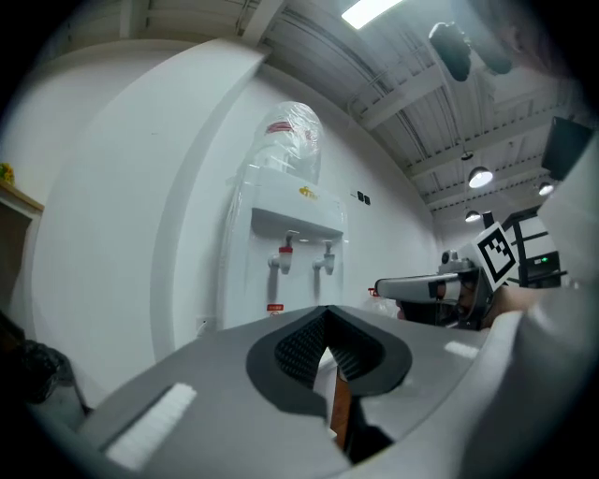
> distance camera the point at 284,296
27.9 cm
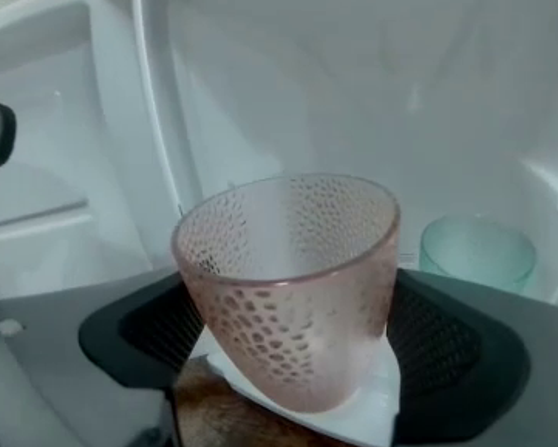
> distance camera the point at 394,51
16.6 cm
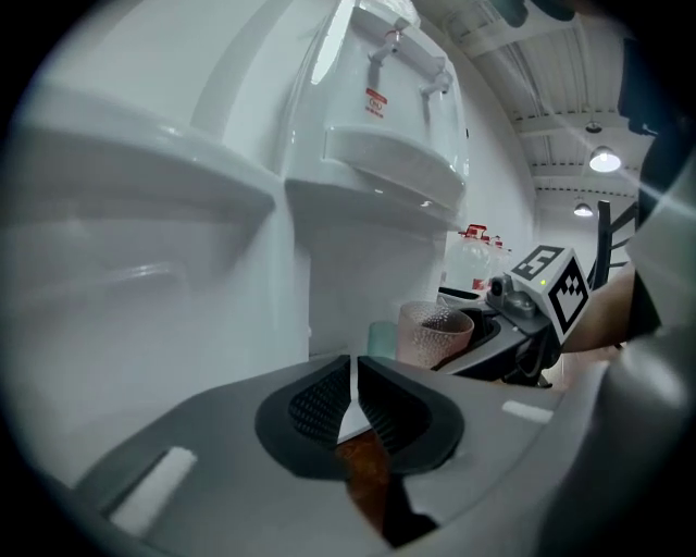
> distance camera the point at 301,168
11.2 cm
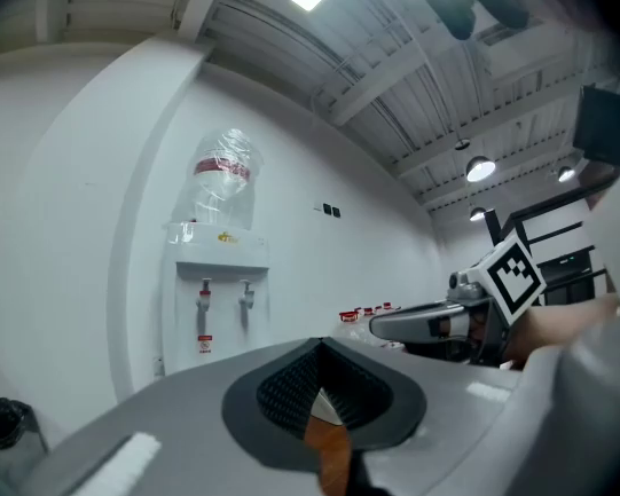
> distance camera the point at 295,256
113.4 cm
